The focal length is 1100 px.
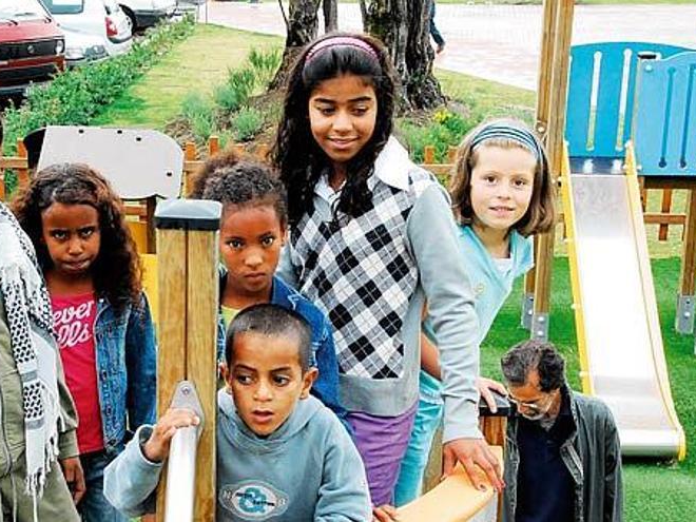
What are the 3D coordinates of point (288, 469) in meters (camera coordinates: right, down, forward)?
(-0.10, 0.34, 1.79)

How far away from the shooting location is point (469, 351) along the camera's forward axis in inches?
84.5

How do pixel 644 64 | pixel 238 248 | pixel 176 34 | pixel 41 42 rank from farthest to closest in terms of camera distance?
1. pixel 176 34
2. pixel 41 42
3. pixel 644 64
4. pixel 238 248

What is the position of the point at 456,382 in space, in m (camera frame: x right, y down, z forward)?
(0.21, 0.23, 2.11)

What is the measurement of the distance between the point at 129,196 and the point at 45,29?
922 centimetres

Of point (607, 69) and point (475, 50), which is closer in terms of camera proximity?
point (607, 69)

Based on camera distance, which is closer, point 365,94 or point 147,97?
point 365,94

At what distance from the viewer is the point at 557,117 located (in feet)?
20.5

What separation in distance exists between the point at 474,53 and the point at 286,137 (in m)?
18.1

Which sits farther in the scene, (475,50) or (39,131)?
(475,50)

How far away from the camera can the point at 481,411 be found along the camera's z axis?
247cm

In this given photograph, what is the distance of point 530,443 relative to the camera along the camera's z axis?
11.2ft

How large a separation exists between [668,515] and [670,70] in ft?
8.83

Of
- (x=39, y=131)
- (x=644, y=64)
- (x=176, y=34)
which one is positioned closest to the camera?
(x=39, y=131)

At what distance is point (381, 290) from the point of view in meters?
2.22

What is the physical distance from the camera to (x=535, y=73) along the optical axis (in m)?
17.5

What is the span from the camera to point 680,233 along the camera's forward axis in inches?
363

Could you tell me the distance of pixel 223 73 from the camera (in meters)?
16.3

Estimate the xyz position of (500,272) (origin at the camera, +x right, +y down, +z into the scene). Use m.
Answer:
(0.38, 0.03, 2.78)

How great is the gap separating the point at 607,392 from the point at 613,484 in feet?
7.09

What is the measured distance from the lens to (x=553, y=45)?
639cm

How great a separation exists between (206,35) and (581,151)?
15.1m

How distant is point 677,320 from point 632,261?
119cm
